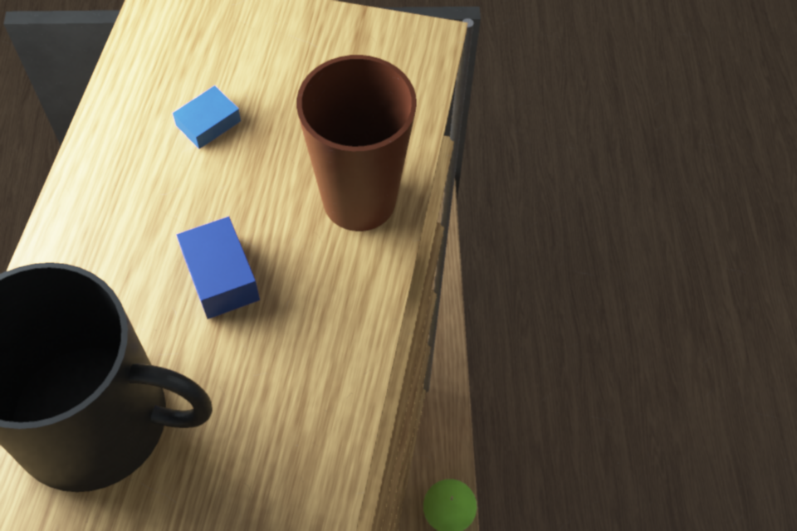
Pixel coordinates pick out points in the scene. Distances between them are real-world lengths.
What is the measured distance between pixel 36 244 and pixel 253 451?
199 mm

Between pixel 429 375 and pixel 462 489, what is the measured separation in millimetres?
152

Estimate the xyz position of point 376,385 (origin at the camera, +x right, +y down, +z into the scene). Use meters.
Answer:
(-0.013, 0.071, 0.604)

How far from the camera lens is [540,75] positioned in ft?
9.26

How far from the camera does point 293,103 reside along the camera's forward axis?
70.2 cm

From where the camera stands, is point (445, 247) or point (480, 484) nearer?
point (445, 247)

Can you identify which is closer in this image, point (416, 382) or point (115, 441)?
point (115, 441)

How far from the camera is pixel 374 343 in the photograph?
24.27 inches

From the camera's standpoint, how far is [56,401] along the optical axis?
0.59m

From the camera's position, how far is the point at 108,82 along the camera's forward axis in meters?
0.71

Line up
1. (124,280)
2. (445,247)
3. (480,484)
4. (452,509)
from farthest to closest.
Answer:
(480,484)
(452,509)
(445,247)
(124,280)

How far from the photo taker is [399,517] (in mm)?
1275

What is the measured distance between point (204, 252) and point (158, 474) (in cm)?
13.3

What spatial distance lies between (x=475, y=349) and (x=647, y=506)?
1.713ft

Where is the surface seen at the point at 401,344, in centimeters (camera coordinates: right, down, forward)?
(0.2, 6.0, 77.1)

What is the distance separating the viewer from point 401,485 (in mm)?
1151

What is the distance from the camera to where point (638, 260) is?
254.8cm
